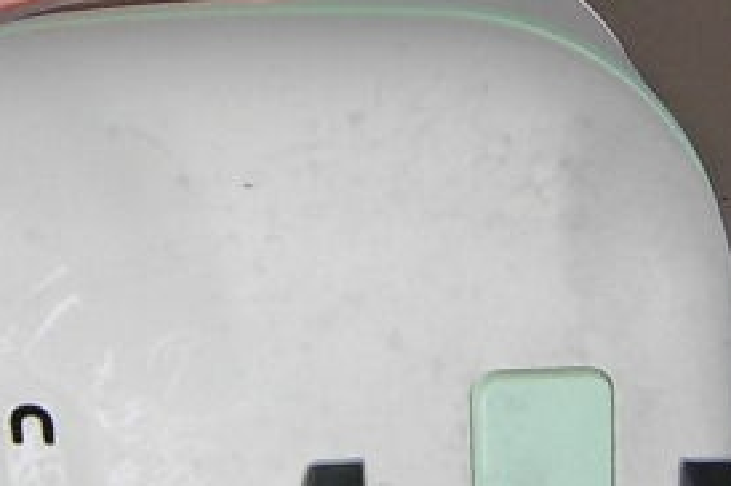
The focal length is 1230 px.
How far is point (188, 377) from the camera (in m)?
0.22
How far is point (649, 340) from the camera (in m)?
0.22
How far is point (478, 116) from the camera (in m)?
0.22
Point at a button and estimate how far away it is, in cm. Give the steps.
Pixel: (545, 471)
Edge pixels: (473, 480), (614, 480)
Size in pixels = 614 - 473 = 141 px
True size ~ 2.6 cm
Distance = focal length * true size / size in pixels = 1230 * 2.6 / 141 = 22.7 cm
